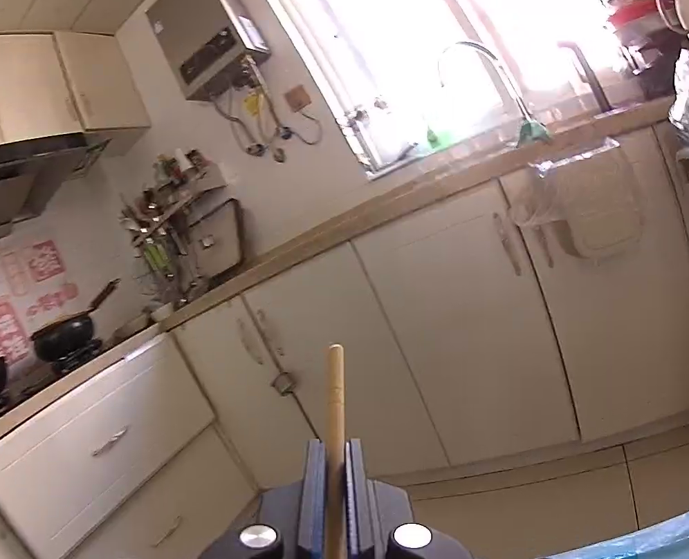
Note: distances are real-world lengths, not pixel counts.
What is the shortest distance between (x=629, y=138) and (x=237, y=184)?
55.96 inches

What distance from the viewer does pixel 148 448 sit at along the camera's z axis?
1.074m

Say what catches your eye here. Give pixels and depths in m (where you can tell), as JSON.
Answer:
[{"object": "kitchen cabinets", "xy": [474, 329], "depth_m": 0.934}, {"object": "single wooden chopstick", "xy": [333, 509]}]

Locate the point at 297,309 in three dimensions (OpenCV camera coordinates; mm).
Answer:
(-124, 79, 1108)

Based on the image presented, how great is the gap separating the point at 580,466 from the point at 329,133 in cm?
134.7

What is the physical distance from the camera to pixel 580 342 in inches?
32.77

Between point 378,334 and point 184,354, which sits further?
point 184,354

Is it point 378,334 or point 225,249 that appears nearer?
point 378,334

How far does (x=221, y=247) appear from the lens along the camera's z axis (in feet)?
5.478

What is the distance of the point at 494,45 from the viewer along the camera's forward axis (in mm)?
1241

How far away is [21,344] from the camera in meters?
1.307

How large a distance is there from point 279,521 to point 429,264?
0.885 metres

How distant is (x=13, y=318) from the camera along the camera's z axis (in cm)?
131.0

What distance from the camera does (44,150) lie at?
118.2cm

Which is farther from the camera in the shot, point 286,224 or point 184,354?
point 286,224

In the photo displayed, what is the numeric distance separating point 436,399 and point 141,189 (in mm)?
1625

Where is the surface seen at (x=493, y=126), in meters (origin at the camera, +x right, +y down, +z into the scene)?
(0.497, -0.531, 1.316)

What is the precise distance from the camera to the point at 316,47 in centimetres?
147.2
